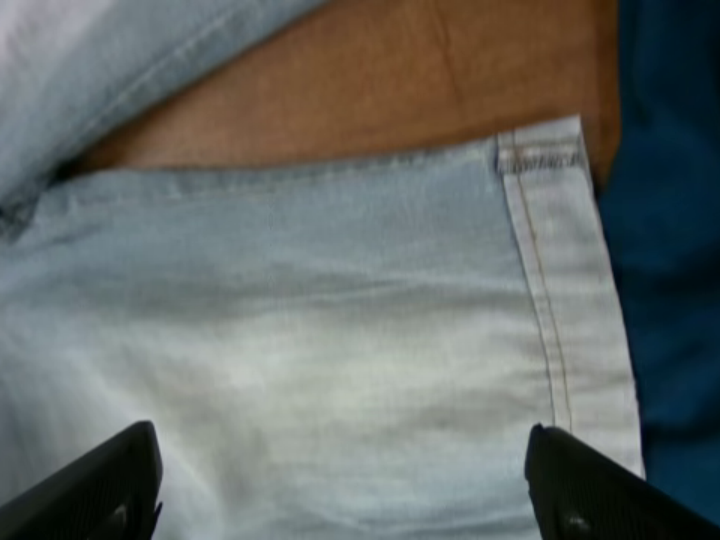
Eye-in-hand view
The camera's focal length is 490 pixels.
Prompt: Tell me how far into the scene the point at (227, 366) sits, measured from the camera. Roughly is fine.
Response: 27 cm.

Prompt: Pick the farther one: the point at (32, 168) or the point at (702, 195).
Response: The point at (32, 168).

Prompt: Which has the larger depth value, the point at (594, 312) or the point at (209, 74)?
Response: The point at (209, 74).

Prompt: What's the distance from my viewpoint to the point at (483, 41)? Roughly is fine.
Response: 21 cm.

